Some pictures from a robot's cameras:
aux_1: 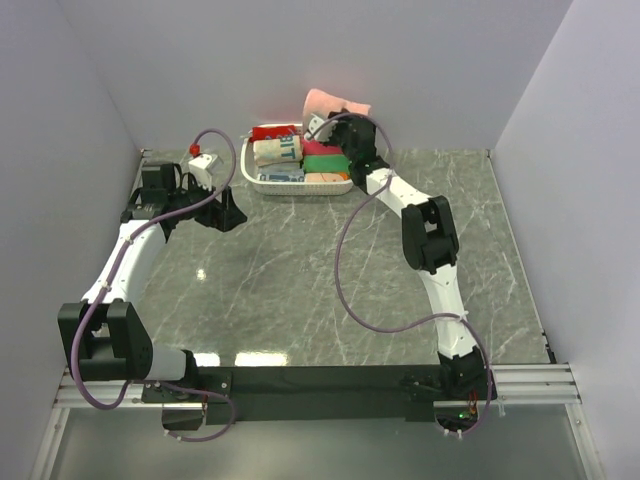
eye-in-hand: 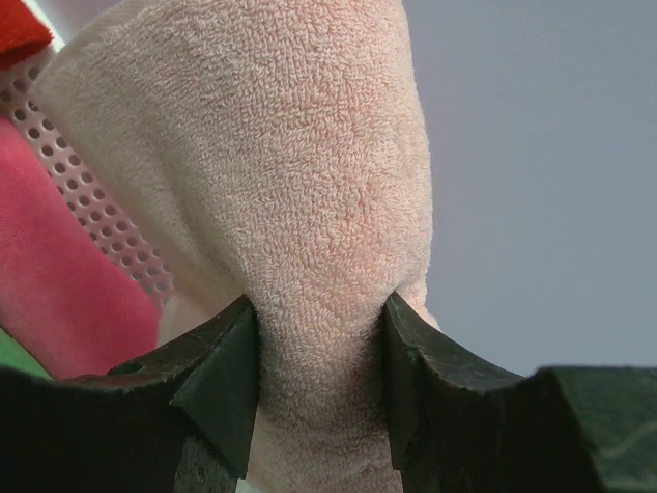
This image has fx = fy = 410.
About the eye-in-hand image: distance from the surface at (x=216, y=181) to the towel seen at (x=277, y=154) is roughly two centimetres
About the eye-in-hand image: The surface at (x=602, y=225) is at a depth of twenty-six centimetres.
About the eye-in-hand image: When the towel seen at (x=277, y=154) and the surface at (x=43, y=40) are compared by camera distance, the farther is the surface at (x=43, y=40).
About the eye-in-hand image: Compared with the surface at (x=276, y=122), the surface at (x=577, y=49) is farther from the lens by twelve centimetres.
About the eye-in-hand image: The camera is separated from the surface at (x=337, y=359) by twelve centimetres.
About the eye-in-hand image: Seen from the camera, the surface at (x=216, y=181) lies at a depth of eleven centimetres.
